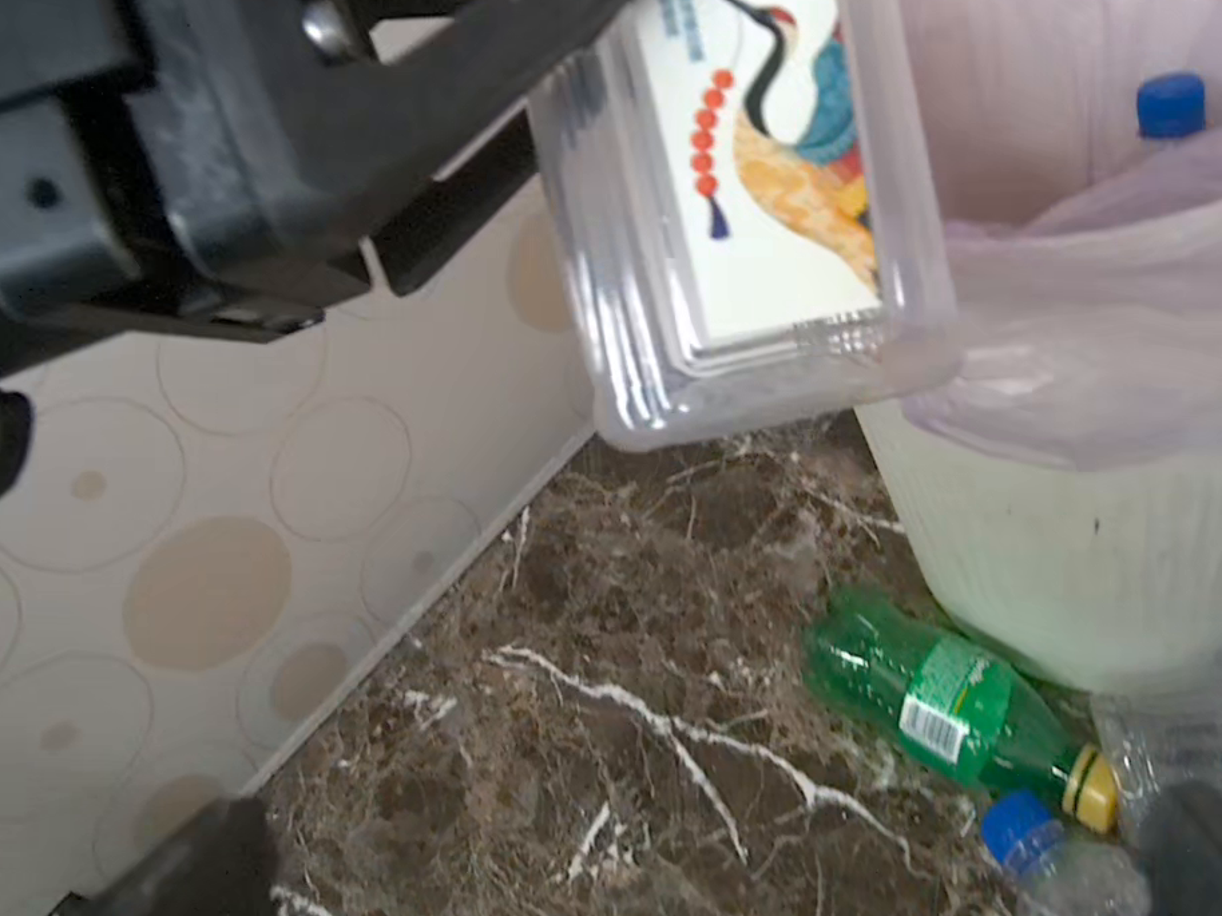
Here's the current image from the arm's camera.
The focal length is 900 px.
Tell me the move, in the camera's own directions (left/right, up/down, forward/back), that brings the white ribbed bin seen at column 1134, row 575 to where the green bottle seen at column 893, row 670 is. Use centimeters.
9.0 centimetres to the left, then 6.1 centimetres down, then 6.5 centimetres forward
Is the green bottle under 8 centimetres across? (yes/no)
yes
